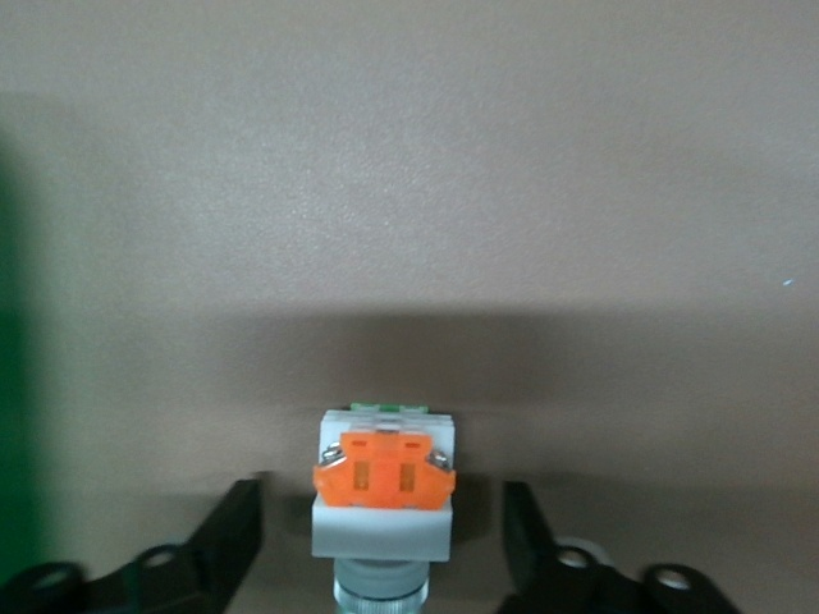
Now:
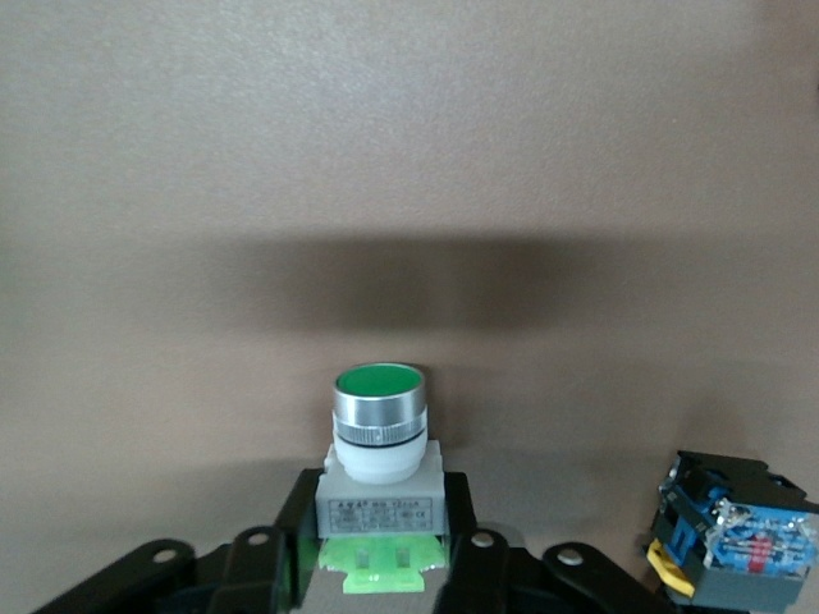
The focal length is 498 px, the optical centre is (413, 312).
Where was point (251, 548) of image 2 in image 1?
on the gripper
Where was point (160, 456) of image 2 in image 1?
out of view
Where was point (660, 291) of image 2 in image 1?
out of view
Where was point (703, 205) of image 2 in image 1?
out of view
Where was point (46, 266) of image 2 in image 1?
out of view
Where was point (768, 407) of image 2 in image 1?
out of view
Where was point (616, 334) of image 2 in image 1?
out of view
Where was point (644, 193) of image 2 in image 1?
out of view
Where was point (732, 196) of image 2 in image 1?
out of view
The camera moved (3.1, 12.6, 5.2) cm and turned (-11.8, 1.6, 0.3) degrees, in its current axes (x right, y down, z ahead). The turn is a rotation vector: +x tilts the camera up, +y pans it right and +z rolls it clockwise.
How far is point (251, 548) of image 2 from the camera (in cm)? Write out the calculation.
Match in image 1: it moves with the camera, so can't triangulate
Depth ≈ 11.3 cm
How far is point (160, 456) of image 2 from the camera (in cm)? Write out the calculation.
Match in image 1: out of view, so can't triangulate
Depth ≈ 16.2 cm
